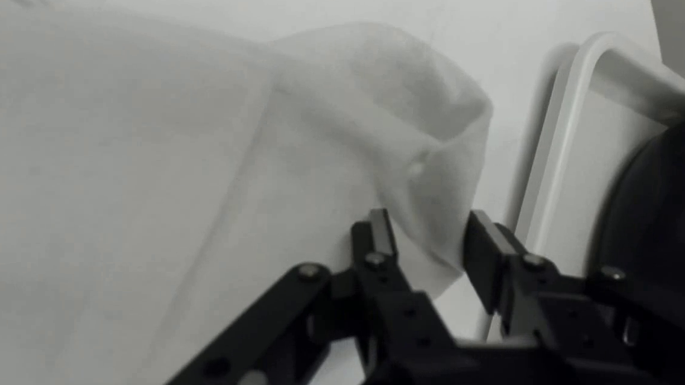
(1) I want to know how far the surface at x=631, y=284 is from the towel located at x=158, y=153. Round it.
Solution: ~0.16 m.
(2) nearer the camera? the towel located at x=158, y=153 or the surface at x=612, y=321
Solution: The surface at x=612, y=321.
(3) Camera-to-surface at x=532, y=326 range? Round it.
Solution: ~0.11 m.
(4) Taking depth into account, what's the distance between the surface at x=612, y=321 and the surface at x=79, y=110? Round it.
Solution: ~0.19 m.
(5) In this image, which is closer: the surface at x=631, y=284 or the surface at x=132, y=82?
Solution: The surface at x=631, y=284.
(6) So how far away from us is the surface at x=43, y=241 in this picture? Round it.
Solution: ~0.16 m.
